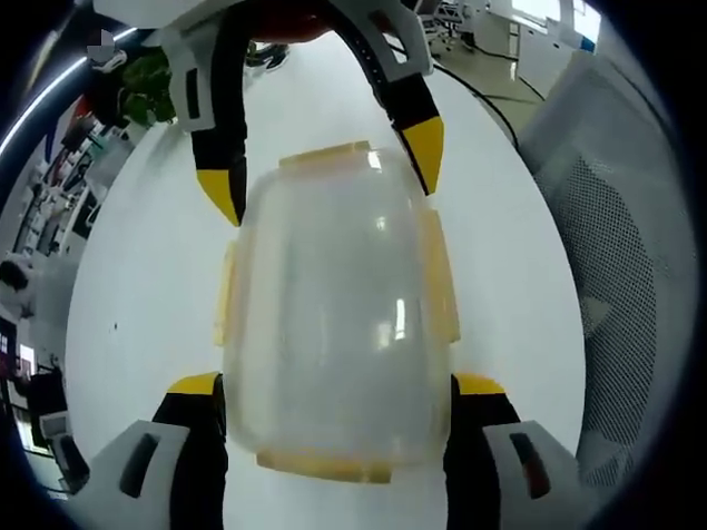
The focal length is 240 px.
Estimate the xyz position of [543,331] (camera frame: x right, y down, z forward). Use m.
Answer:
(0.147, 0.050, 0.132)

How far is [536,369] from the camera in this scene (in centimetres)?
12.3

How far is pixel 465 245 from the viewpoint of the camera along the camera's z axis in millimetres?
173

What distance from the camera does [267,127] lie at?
1.021 feet

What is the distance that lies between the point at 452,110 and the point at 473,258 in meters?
0.21

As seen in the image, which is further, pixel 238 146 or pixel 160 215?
pixel 160 215

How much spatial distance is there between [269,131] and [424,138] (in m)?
0.30

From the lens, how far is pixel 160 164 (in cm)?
42.3

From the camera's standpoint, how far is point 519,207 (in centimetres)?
17.3

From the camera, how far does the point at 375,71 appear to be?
0.08 metres

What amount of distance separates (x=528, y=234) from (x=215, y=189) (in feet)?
0.77

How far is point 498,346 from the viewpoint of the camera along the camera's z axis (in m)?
0.14

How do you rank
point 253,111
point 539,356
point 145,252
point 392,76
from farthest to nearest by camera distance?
point 253,111, point 145,252, point 539,356, point 392,76

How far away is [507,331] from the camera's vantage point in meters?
0.14

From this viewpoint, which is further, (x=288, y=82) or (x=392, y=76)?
(x=288, y=82)

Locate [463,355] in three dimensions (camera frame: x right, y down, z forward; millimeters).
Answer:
(77, 63, 143)

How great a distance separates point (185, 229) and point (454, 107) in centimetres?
40.5
